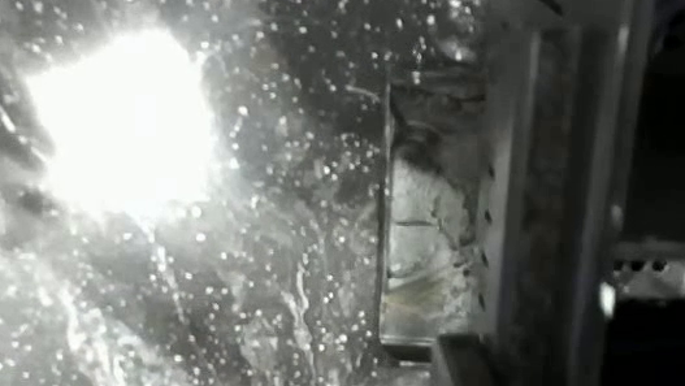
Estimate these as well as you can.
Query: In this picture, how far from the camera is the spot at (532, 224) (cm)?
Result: 14.0 cm
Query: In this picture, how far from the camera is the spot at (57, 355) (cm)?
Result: 24.3 cm
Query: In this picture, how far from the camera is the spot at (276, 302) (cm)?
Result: 24.2 cm
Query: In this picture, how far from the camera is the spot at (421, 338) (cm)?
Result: 24.7 cm
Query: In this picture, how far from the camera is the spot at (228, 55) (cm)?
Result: 22.3 cm
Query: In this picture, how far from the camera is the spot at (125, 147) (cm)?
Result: 22.8 cm
